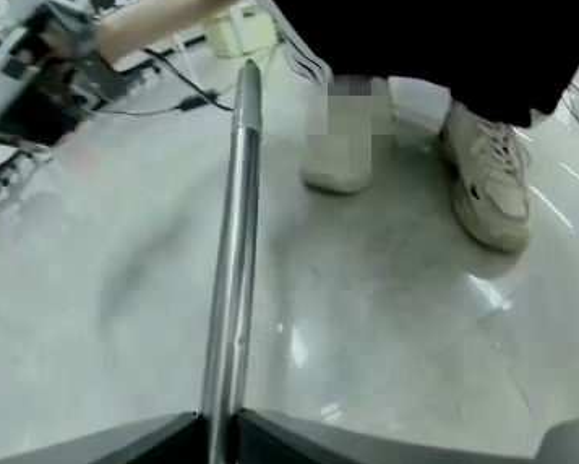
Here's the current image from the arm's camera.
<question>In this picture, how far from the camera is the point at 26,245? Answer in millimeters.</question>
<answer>417 mm.</answer>
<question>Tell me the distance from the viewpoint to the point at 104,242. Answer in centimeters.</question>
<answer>35.5 cm.</answer>
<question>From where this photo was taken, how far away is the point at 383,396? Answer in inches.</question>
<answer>7.0 in.</answer>
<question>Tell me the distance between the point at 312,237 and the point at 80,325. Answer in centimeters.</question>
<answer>34.1 cm.</answer>
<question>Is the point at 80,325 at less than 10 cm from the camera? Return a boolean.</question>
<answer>False</answer>
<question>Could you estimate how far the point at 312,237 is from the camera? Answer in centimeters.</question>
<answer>29.9 cm.</answer>
